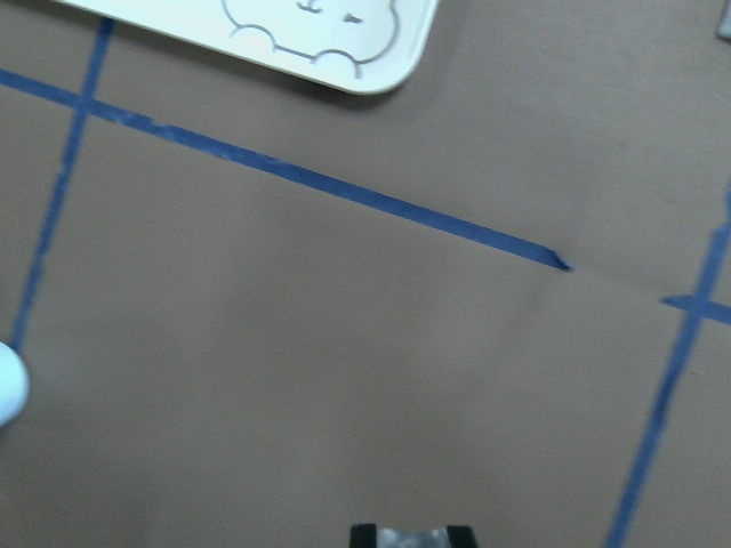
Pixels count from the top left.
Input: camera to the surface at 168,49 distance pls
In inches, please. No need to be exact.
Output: 13 in
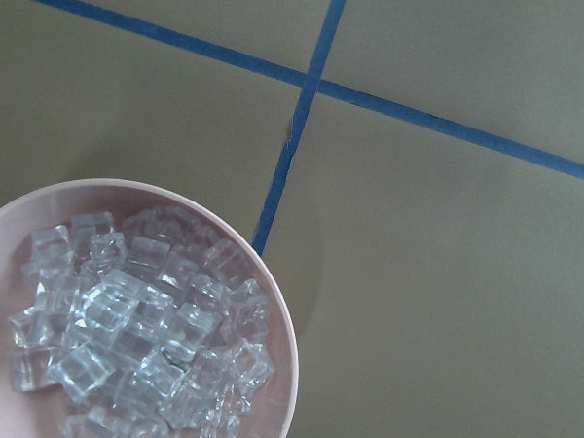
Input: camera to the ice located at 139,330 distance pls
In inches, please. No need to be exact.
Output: 11 in
